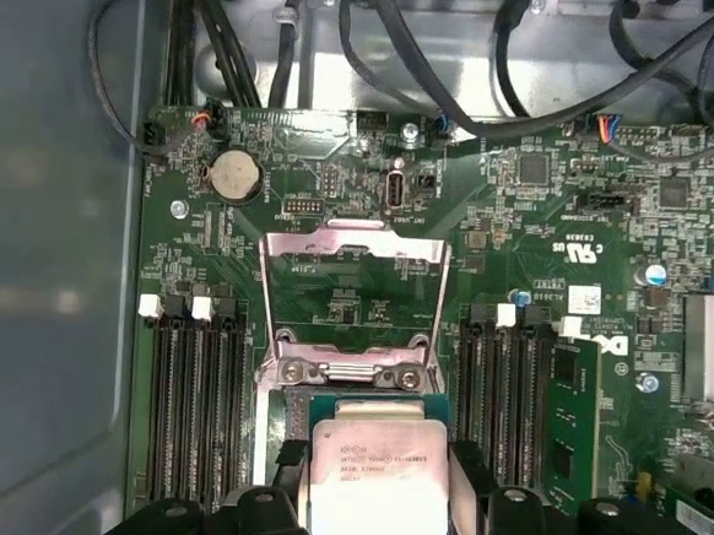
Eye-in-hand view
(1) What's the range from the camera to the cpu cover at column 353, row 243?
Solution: ~7.8 in
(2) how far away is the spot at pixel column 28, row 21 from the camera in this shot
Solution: ~5.1 in
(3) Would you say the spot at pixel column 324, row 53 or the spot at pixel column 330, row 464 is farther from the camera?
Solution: the spot at pixel column 324, row 53
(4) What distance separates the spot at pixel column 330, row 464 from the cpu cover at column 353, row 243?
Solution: ~3.4 in
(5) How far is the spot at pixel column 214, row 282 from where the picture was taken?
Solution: ~7.9 in
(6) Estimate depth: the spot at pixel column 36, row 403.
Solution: ~5.6 in
